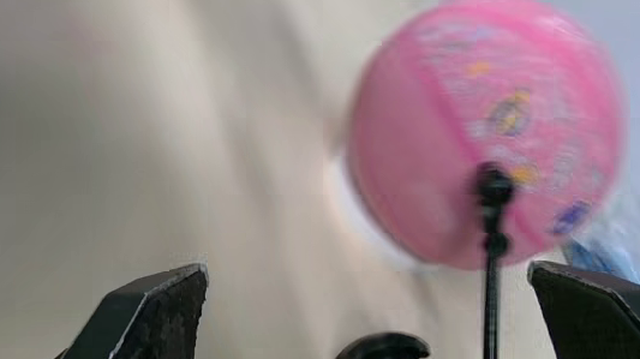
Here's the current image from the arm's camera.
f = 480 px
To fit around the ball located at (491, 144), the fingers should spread 6.1 inches.
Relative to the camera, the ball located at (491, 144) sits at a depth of 9.4 inches.
